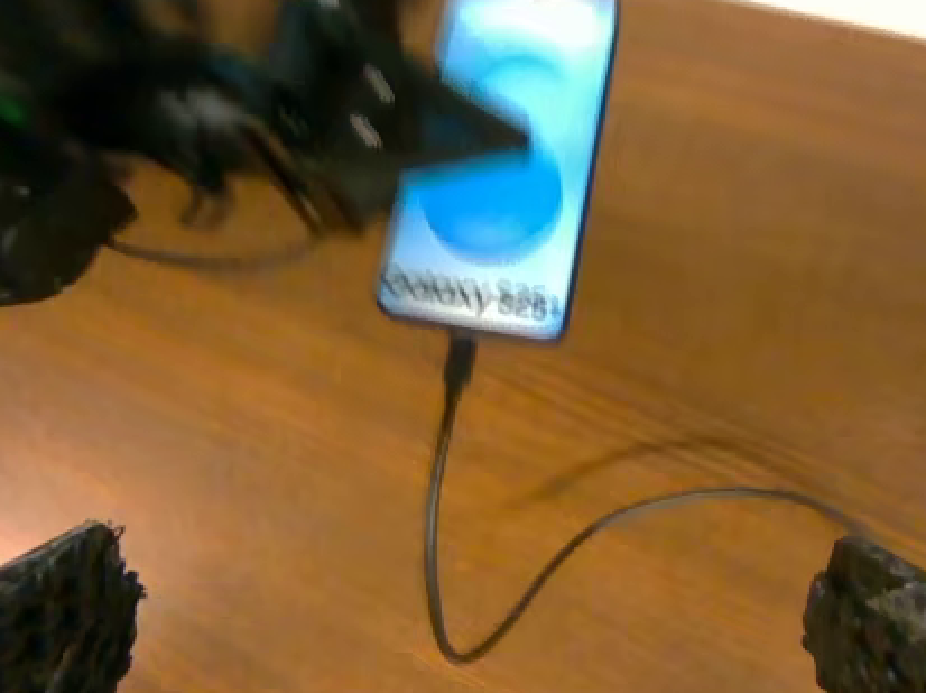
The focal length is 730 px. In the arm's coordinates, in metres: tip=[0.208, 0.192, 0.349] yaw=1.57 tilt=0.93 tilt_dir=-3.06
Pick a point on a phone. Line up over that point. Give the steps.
Phone: pixel (487, 225)
Where the gripper would land: (546, 668)
Error right in the picture ≈ -0.011 m
Error up in the picture ≈ 0.146 m
Picture right, in the arm's axes = (cos(yaw), sin(yaw)) = (cos(1.57), sin(1.57)) = (0.001, 1.000)
Picture up, in the arm's axes = (-sin(yaw), cos(yaw)) = (-1.000, 0.001)
Move = error right × picture right + error up × picture up = -0.011 × (0.001, 1.000) + 0.146 × (-1.000, 0.001) = (-0.146, -0.011) m
Target = tip + move = (0.208, 0.192) + (-0.146, -0.011) = (0.062, 0.181) m
Distance to move = √((-0.146)² + (-0.011)²) = 0.146 m
Lined up already (within 0.02 m)? 0.146 ≥ 0.02, so no
